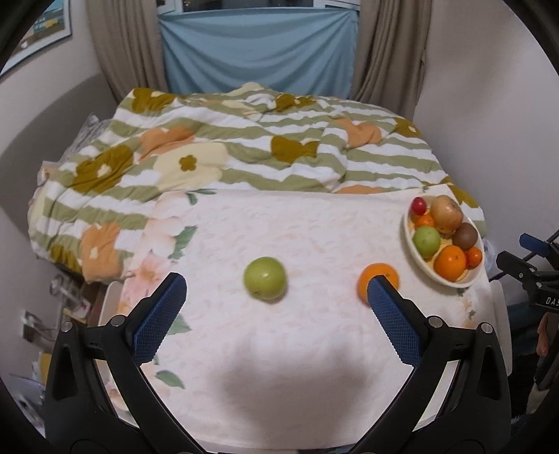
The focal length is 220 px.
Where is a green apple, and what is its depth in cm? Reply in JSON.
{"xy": [265, 278], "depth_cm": 24.4}
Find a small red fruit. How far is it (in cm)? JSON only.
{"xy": [418, 204], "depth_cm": 31.7}
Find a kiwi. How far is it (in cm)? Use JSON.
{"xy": [461, 237], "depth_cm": 28.6}
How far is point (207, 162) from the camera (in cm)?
70.4
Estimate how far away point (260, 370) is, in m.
0.21
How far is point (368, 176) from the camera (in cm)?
70.2
